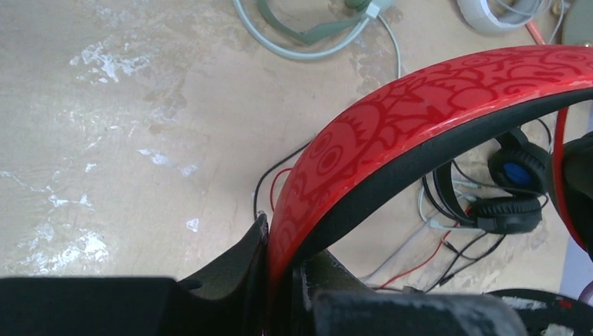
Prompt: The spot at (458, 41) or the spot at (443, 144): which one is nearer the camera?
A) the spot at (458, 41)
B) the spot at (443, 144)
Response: B

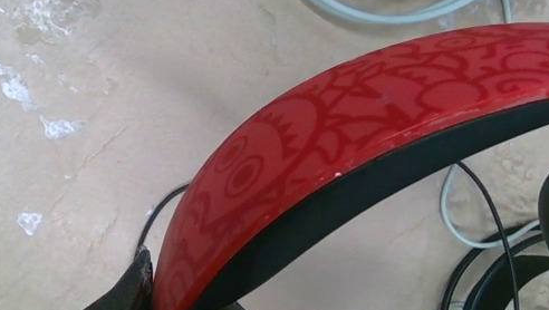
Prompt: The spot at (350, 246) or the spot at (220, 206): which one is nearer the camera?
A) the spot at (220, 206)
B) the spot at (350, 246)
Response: A

